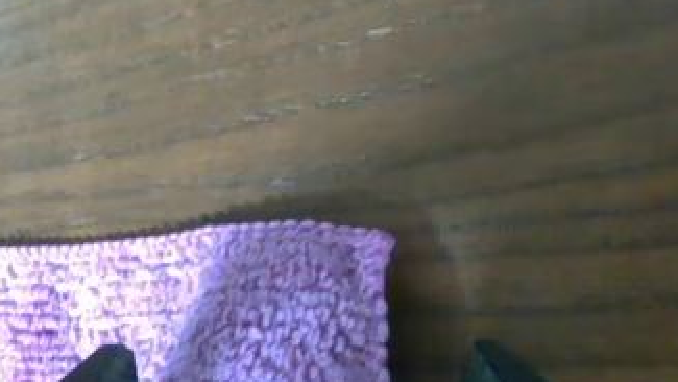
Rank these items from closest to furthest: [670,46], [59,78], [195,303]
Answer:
[670,46] < [195,303] < [59,78]

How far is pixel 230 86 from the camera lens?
0.397 feet

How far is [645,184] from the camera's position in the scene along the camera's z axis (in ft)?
0.304

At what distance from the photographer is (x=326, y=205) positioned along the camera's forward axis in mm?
112

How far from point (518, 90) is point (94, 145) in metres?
0.083

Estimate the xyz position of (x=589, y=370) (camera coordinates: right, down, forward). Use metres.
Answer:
(0.033, 0.024, 0.095)

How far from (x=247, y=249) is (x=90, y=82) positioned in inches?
2.14

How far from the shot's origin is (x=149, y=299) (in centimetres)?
12.4

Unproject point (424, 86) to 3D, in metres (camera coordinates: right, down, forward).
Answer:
(0.013, -0.016, 0.106)

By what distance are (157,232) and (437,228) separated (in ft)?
0.177

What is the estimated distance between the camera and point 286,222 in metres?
0.115

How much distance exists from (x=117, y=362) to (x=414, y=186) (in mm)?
50

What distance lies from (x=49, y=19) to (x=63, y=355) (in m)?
0.071

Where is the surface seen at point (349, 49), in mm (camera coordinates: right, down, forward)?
(2, -24, 111)

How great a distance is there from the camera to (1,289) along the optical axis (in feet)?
0.466

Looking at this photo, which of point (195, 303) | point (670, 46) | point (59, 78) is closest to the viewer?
point (670, 46)

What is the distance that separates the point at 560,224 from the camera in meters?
0.097

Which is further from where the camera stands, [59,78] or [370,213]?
[59,78]

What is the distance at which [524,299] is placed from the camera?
0.099 m

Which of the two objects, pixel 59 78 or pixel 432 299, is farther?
pixel 59 78

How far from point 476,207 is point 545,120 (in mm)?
16

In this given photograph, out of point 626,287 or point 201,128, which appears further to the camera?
point 201,128

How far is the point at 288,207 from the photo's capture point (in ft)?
0.378
